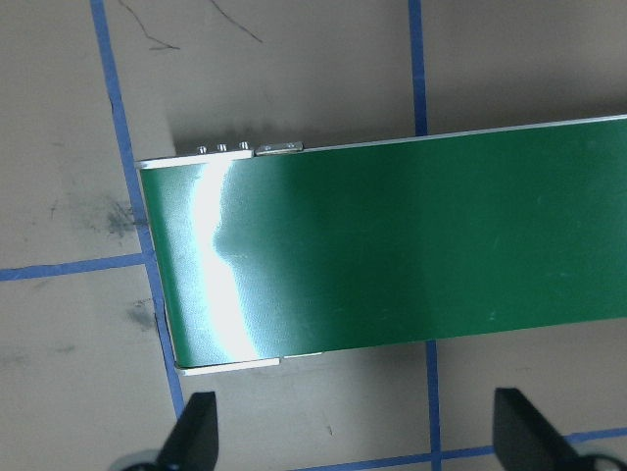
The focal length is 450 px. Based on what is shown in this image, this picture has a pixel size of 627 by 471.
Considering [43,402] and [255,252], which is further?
[43,402]

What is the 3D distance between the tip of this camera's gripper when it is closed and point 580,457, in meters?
0.07

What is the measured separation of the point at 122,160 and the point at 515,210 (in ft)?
1.02

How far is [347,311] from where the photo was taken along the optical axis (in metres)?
0.34

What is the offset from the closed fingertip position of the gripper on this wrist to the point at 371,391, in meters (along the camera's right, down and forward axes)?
(0.040, 0.092, 0.276)

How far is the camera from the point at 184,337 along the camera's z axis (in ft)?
1.12

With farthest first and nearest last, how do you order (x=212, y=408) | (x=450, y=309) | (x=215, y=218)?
(x=450, y=309)
(x=215, y=218)
(x=212, y=408)

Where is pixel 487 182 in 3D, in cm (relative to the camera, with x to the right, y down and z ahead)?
(12.2, -3.8, 32.6)

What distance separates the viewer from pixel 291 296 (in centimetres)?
33.9

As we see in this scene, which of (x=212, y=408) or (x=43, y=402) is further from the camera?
(x=43, y=402)

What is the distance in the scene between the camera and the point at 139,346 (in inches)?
16.29

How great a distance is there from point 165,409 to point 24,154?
0.26 meters

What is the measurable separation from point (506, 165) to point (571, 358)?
23.3 cm

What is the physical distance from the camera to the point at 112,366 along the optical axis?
0.42 m

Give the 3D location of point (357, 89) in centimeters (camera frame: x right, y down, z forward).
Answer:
(3.2, -11.7, 36.7)

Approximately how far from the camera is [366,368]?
43.0cm

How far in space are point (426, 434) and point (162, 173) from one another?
35.2cm

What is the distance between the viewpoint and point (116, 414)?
430 millimetres

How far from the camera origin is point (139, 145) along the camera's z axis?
37.0 centimetres

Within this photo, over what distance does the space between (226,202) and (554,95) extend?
0.28 meters

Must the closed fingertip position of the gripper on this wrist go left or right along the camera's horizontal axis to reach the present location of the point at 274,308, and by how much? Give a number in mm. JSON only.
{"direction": "left", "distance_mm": 44}

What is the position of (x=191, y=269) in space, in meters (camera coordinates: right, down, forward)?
(-0.092, 0.025, 0.331)

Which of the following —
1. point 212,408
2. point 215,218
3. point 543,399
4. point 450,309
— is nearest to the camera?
point 212,408

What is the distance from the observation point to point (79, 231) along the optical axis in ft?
1.26

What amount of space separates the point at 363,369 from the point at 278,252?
0.551ft

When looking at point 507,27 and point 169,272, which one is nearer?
point 169,272

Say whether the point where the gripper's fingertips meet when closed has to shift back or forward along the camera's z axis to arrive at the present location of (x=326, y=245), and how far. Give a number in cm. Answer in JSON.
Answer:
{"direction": "forward", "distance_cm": 17.1}
